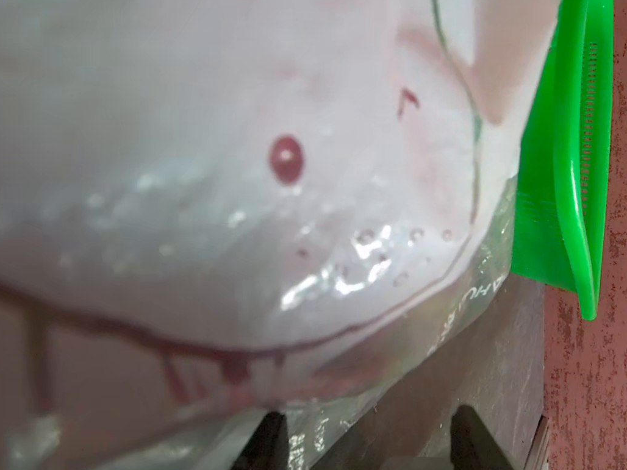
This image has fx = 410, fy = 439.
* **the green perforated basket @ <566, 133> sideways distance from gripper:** Right by 87 mm.
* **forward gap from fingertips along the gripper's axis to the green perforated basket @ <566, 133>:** 112 mm.
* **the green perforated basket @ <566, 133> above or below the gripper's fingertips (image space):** Above.
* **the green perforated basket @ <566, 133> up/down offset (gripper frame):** Up by 29 mm.
